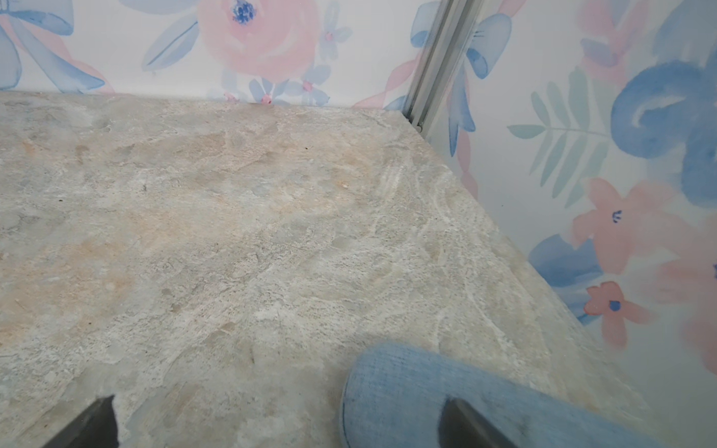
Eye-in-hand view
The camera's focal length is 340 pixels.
What is the depth value of point x=34, y=92 in cm?
29.7 centimeters
How far back from point x=493, y=270 is point x=274, y=125 along the optical axis in cm?
7.5 centimeters
Point x=128, y=280 — depth in cm?
19.3 centimeters
Is point x=45, y=150 less than 10 centimeters away from where the picture was taken? Return a boolean.
false
Range to point x=31, y=99 in cm?
28.9 centimeters
I need to know: is point x=445, y=31 over 100 centimeters from the camera? Return a boolean.
false
What distance is there between point x=493, y=270 and point x=128, y=280 in cm?
27.1 centimeters
